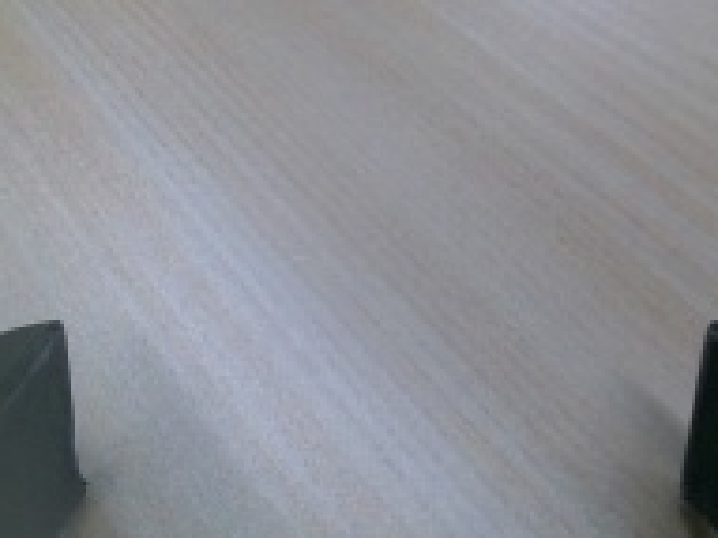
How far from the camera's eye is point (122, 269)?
116 millimetres

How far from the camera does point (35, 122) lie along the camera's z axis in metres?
0.131

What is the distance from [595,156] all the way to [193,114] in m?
0.064

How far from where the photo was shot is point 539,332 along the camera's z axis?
0.114m

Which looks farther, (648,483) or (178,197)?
(178,197)

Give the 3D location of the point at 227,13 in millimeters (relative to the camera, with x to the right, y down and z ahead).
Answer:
(-23, -45, 146)

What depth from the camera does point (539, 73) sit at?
0.141 meters

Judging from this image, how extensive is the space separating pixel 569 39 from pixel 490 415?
7.3 centimetres

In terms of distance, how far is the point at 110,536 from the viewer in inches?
3.76

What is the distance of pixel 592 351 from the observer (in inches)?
4.43

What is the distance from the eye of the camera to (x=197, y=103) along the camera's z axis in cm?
13.4

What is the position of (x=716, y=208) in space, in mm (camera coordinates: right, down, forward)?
(53, -9, 127)

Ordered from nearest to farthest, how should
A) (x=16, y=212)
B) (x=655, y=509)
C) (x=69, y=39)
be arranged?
(x=655, y=509), (x=16, y=212), (x=69, y=39)

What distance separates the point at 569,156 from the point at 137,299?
0.070 m

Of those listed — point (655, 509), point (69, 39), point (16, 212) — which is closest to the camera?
point (655, 509)

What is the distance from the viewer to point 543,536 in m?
0.098

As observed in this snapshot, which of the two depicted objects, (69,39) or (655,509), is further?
(69,39)

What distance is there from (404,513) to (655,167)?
2.71 inches

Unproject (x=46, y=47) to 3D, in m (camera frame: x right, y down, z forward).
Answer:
(-0.054, -0.038, 0.140)

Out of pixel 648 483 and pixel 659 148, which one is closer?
pixel 648 483

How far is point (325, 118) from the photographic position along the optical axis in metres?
0.134
